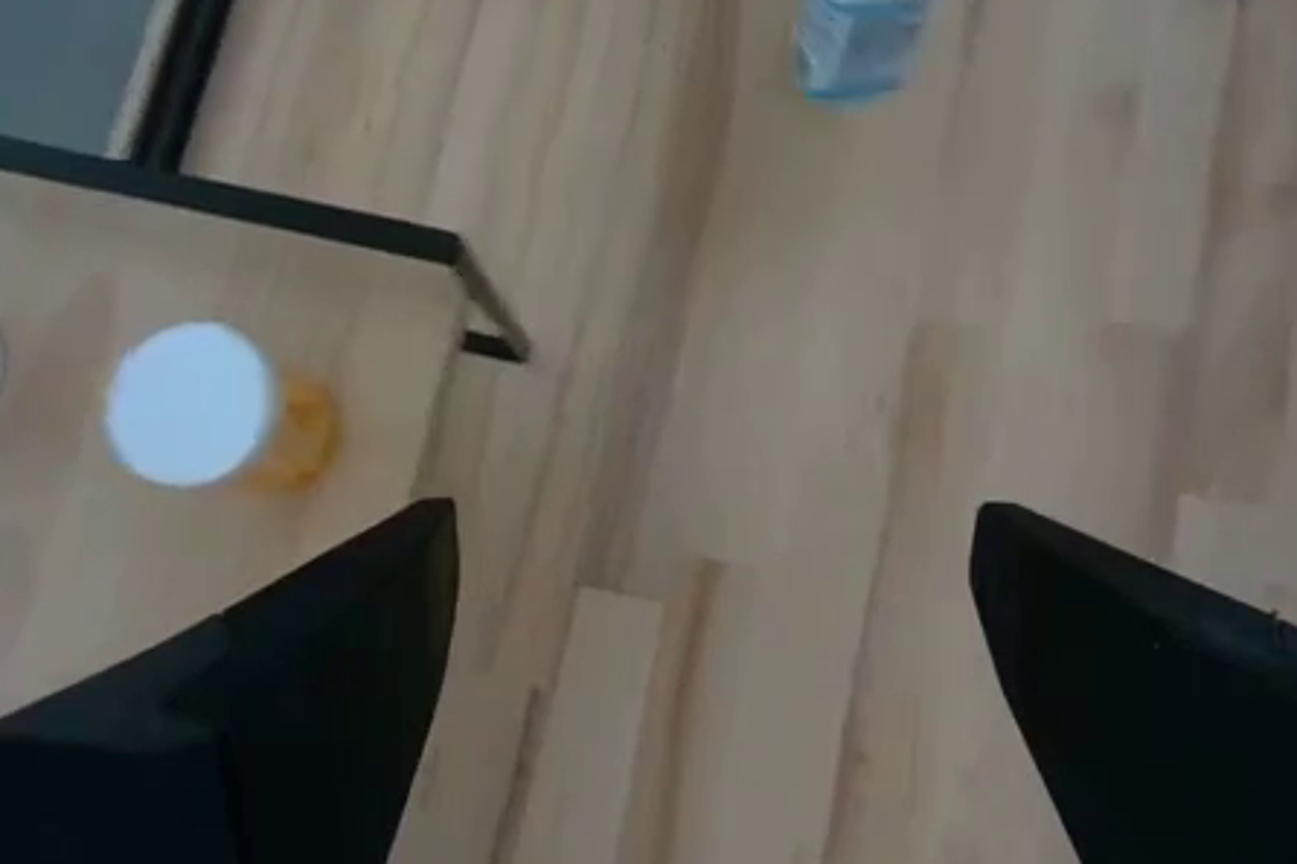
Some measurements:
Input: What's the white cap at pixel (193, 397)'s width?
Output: ~4.6 cm
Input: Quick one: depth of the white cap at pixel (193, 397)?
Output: ~25.0 cm
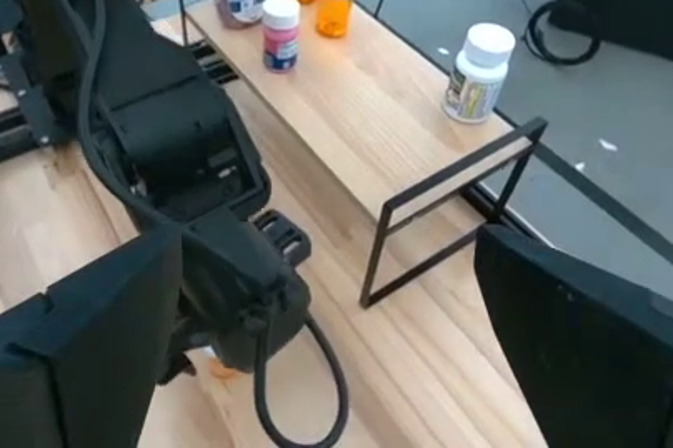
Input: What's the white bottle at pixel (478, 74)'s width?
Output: ~4.9 cm
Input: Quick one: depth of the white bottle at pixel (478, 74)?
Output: ~52.0 cm
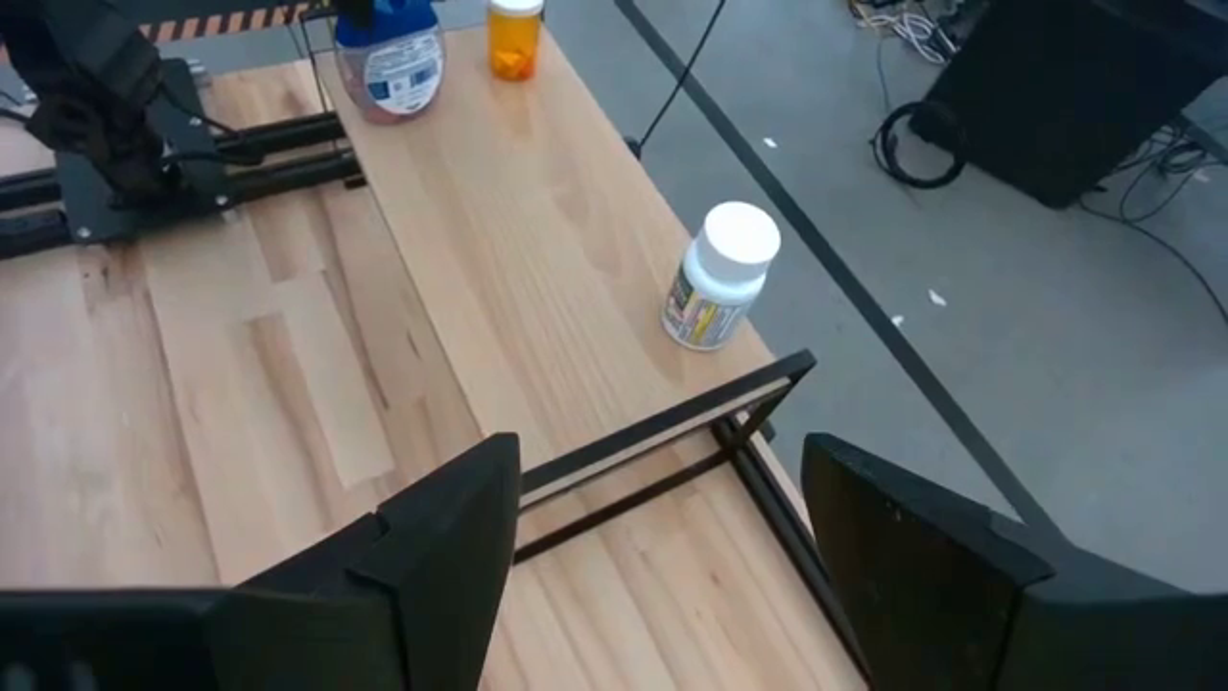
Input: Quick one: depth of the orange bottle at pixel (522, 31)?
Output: ~48.5 cm
